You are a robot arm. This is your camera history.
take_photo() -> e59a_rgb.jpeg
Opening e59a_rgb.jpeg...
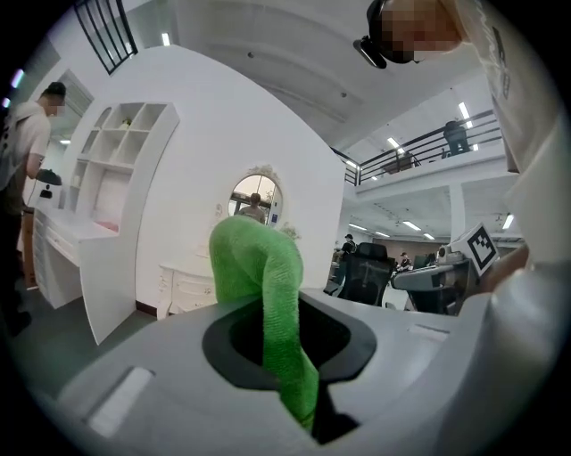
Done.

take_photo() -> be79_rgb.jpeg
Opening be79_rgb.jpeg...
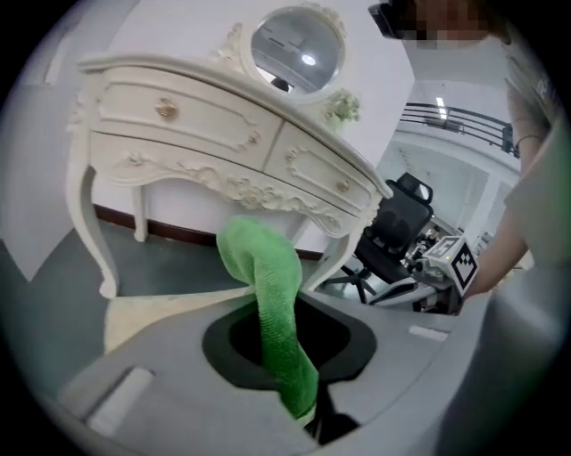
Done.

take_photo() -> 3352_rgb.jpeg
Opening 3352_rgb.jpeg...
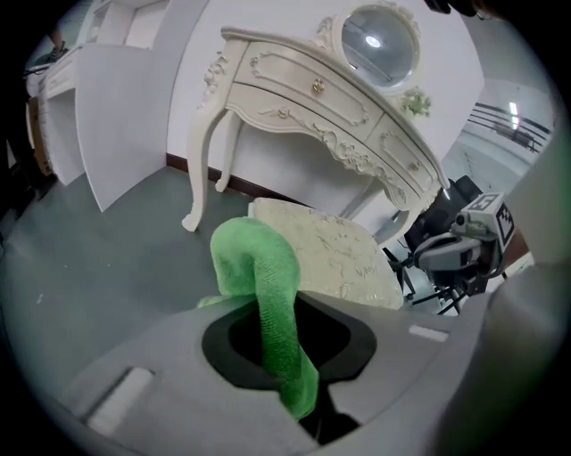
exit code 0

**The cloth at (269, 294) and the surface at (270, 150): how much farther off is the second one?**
about 0.69 m

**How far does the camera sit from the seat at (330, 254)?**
about 0.22 m

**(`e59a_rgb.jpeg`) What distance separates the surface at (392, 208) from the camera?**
about 3.88 m

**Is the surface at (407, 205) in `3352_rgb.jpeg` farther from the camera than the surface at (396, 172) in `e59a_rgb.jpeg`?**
nope

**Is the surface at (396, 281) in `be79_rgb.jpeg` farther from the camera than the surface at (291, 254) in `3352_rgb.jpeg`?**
yep

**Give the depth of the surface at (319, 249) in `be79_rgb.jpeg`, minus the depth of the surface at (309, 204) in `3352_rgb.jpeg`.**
0.20 m

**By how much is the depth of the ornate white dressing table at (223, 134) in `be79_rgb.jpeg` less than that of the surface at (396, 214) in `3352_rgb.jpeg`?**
0.81 m

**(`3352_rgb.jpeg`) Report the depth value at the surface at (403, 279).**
about 0.87 m

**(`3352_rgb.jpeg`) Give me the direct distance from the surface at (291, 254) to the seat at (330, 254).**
about 0.15 m

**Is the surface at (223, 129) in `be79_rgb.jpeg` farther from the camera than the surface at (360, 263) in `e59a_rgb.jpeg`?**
nope

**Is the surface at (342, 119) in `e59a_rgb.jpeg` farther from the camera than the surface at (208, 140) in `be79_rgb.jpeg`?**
yep

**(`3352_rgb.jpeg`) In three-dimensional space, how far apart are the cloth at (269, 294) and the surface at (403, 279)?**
about 1.36 m

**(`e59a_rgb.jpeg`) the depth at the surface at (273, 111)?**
about 1.25 m

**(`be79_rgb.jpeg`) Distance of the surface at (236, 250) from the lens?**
about 0.10 m

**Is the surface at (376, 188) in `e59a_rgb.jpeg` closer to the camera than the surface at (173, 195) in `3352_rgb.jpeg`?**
nope

